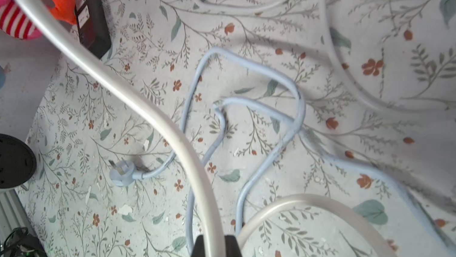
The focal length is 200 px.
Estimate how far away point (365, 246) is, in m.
0.175
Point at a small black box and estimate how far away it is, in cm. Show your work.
Pixel: (91, 21)
Endpoints: (76, 25), (105, 18)
Size in pixels = √((105 - 76)² + (25 - 18)²) = 30 px
True size ≈ 6.2 cm
Depth = focal length · true size / size in pixels = 200 · 6.2 / 30 = 41.3 cm
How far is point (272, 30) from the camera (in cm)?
24.8
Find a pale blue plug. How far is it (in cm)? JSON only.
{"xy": [121, 175], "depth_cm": 29.1}
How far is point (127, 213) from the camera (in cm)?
31.0
